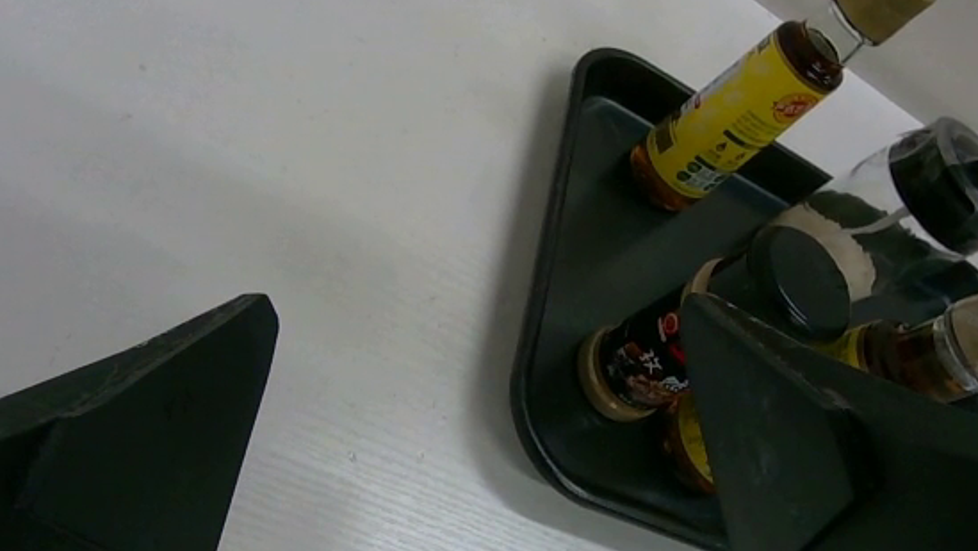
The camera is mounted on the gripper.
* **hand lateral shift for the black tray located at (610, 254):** Right by 59 millimetres.
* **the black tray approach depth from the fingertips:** 123 millimetres.
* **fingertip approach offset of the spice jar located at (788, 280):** 41 millimetres.
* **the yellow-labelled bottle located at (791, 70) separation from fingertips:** 208 millimetres.
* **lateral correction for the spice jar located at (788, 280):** Right.
